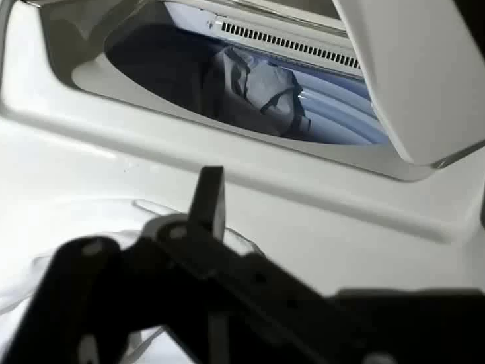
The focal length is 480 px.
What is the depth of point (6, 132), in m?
0.51
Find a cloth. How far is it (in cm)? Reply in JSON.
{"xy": [250, 88], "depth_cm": 101.4}
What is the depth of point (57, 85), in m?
0.52
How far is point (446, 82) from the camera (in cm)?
47.5
